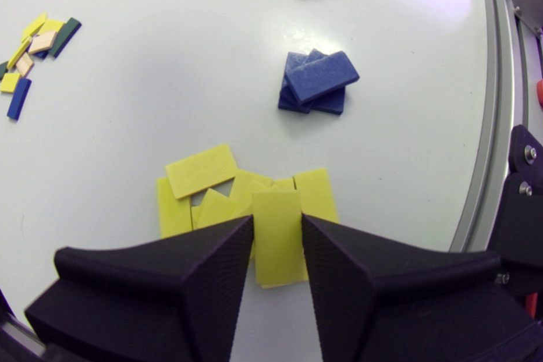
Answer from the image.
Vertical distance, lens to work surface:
16.2 centimetres
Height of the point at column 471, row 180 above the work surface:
0.0 centimetres
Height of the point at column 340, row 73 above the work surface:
2.0 centimetres
